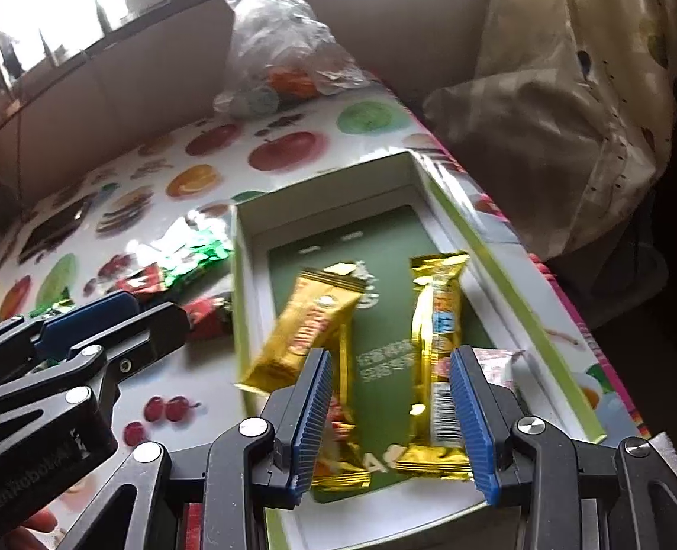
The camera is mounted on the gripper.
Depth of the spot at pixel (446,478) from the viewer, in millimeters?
141
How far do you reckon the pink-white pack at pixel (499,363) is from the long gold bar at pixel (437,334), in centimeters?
3
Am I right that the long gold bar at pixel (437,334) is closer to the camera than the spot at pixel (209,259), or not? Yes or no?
Yes.
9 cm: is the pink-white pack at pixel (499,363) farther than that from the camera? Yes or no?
Yes.
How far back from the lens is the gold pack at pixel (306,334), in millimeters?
173
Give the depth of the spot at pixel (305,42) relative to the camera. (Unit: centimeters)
39
